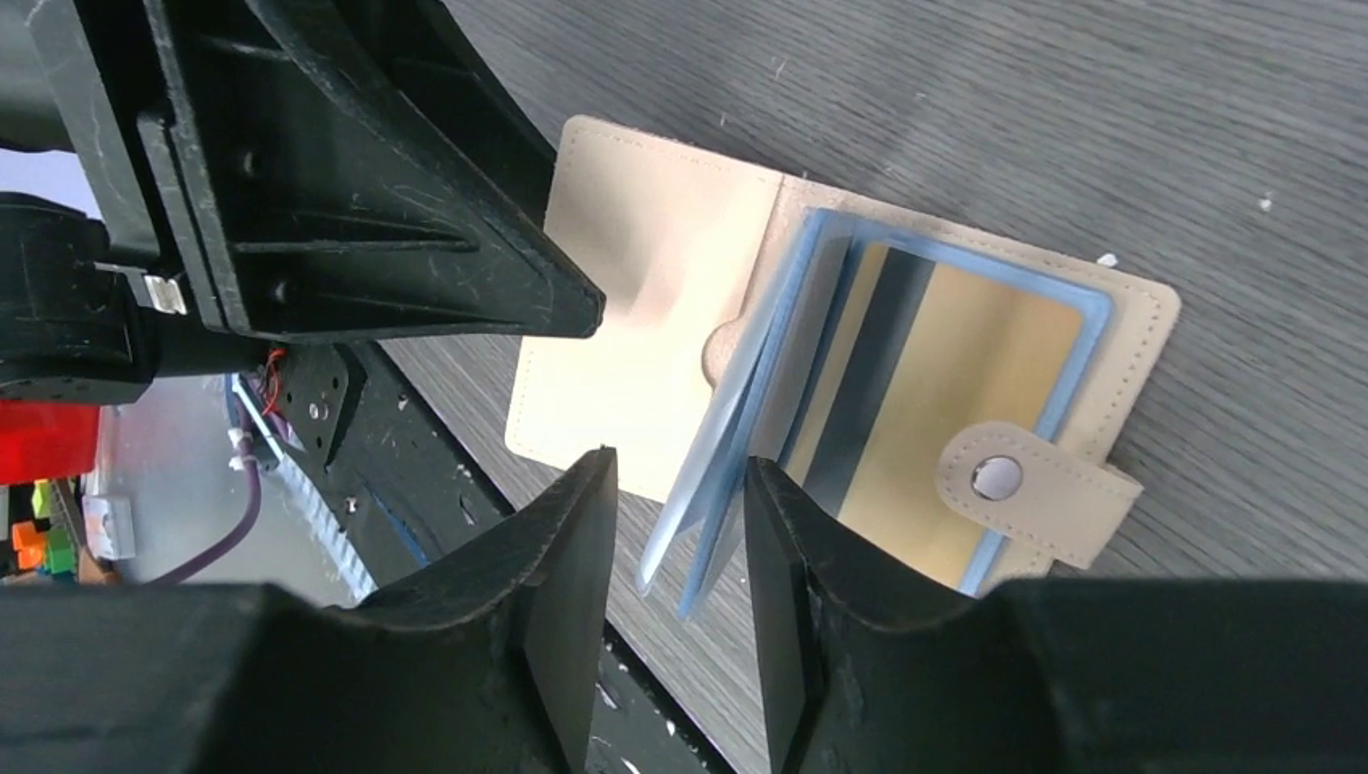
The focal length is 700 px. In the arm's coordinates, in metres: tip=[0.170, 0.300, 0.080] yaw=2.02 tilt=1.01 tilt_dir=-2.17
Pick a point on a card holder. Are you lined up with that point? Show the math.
Card holder: at (676, 221)
Going straight down, the gripper lands at: (688, 465)
Gap right in the image ≈ -0.023 m
Gap up in the image ≈ 0.059 m
Image right, in the arm's axes = (cos(yaw), sin(yaw)) = (cos(2.02), sin(2.02)) = (-0.434, 0.901)
Image up, in the arm's axes = (-sin(yaw), cos(yaw)) = (-0.901, -0.434)
Move = gap right · image right + gap up · image up = -0.023 · (-0.434, 0.901) + 0.059 · (-0.901, -0.434) = (-0.043, -0.046) m
Goal = tip + move = (0.170, 0.300) + (-0.043, -0.046) = (0.127, 0.254) m
Distance to move = √((-0.043)² + (-0.046)²) = 0.063 m
Lined up (within 0.02 m)? 0.063 ≥ 0.02, so no
